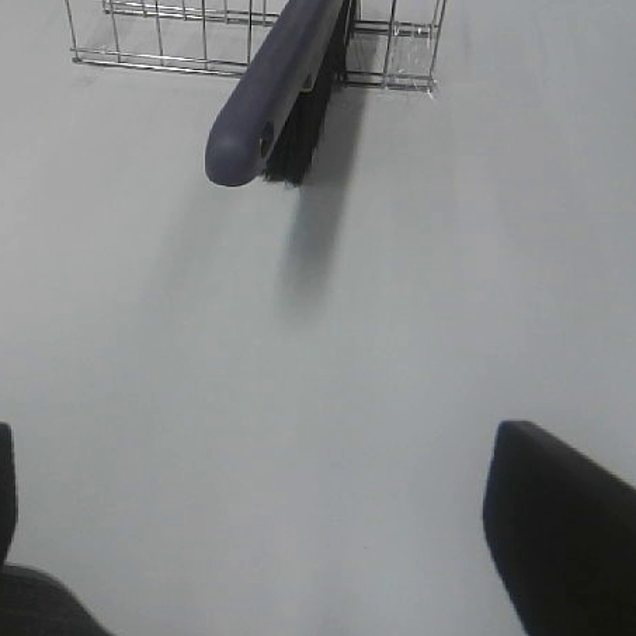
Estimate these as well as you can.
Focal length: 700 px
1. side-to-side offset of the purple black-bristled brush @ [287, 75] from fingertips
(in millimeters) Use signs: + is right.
+24
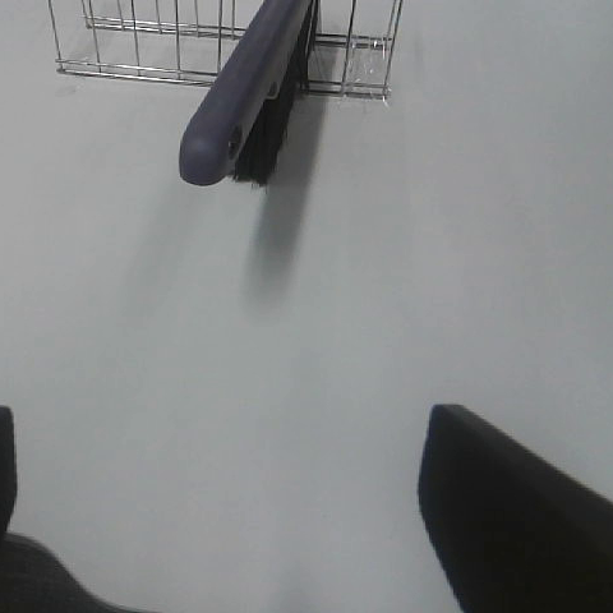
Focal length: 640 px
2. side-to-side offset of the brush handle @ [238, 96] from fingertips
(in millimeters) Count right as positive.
+16
